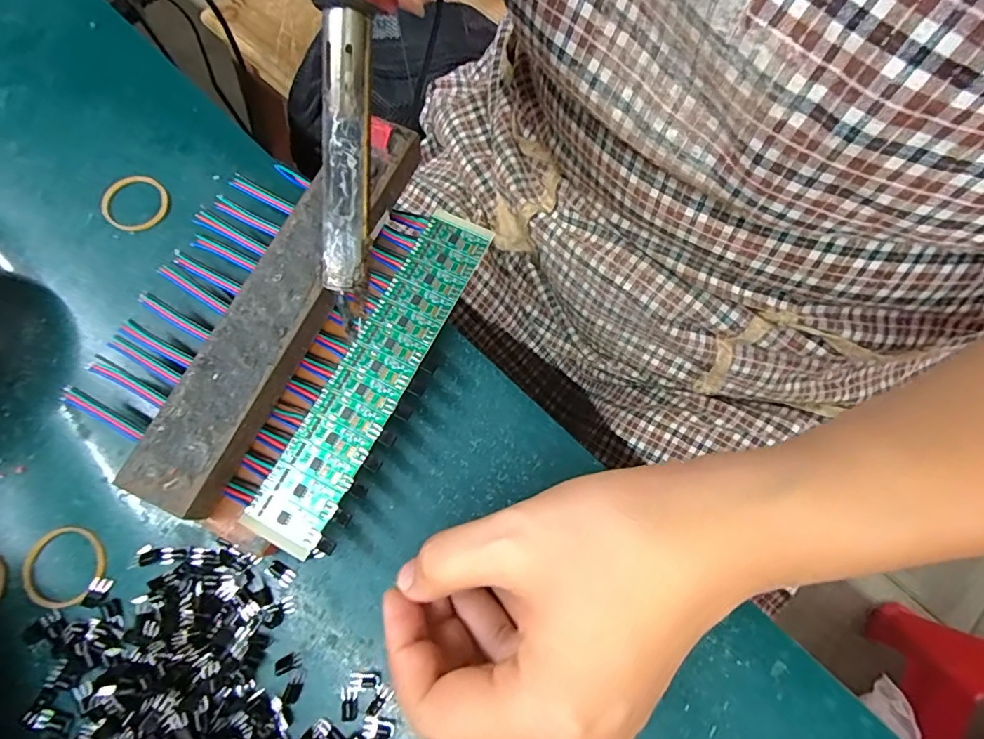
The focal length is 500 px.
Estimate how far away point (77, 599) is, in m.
0.207
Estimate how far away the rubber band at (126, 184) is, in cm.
25.7
